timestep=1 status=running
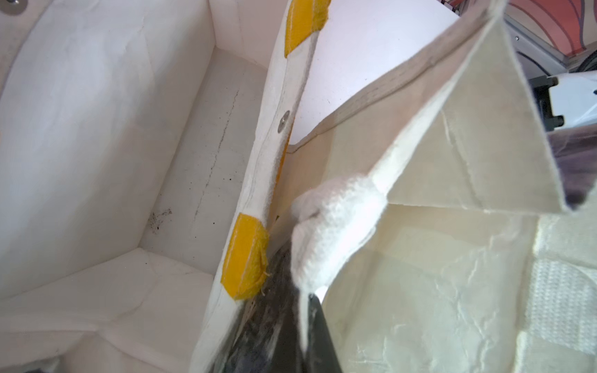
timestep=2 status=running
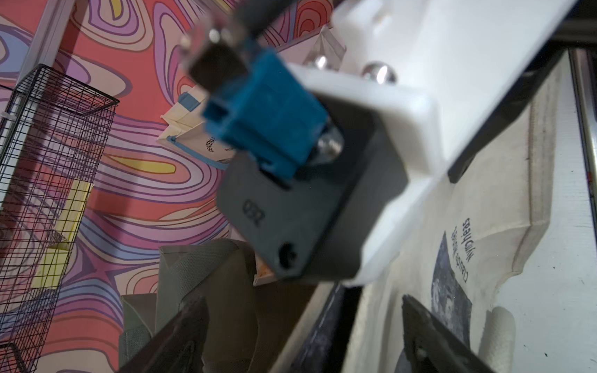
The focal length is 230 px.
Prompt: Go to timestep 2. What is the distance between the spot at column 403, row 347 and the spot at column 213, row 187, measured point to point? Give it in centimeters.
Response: 67.3 centimeters

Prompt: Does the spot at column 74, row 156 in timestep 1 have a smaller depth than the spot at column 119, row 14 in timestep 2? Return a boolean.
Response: True

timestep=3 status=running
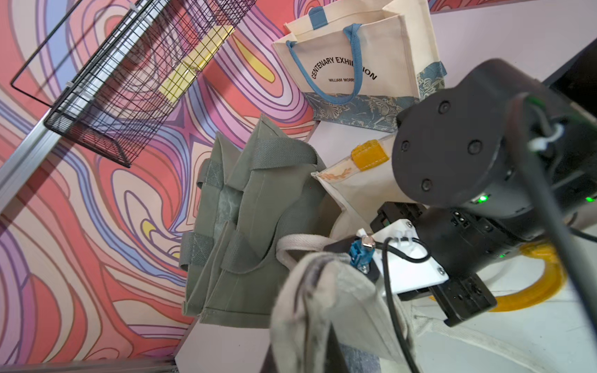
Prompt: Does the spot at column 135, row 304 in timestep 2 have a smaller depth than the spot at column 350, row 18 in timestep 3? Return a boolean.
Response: True

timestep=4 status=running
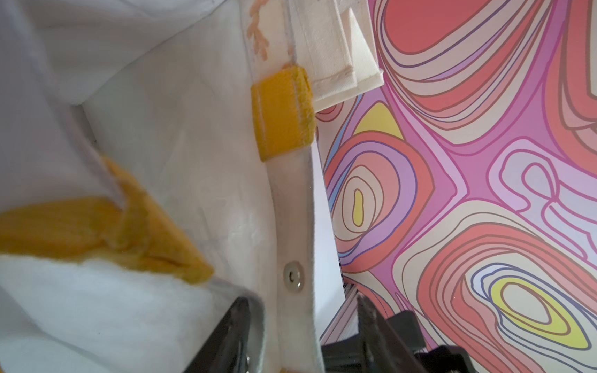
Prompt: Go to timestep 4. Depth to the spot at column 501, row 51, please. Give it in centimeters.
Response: 38.8 centimeters

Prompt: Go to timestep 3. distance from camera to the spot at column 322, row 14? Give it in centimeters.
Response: 51.7 centimeters

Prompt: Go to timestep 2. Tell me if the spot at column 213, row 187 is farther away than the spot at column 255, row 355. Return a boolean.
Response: True

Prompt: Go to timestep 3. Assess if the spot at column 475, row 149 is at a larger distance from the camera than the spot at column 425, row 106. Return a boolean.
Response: False

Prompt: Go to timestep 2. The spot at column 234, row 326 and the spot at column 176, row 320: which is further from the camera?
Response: The spot at column 234, row 326

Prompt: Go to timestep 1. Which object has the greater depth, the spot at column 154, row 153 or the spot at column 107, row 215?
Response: The spot at column 154, row 153

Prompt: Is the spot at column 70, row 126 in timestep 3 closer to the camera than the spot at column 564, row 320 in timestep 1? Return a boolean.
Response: False

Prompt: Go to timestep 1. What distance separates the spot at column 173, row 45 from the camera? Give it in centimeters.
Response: 23.3 centimeters

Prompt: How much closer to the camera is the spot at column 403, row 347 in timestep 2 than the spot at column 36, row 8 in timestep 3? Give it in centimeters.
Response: 23.1 centimeters

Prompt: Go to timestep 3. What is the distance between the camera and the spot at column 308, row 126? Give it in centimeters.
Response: 74.6 centimeters

